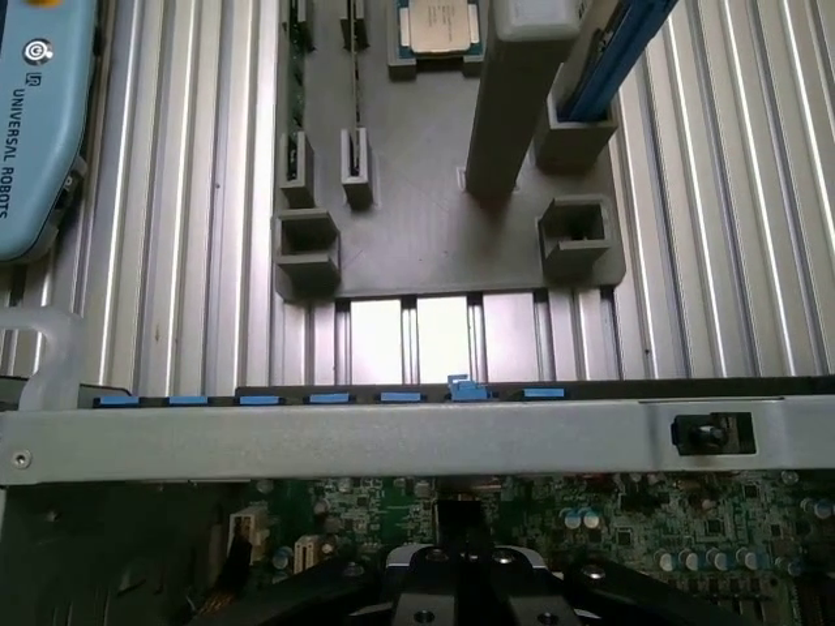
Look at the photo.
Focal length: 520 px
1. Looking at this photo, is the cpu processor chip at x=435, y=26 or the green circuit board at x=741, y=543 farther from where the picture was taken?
The cpu processor chip.
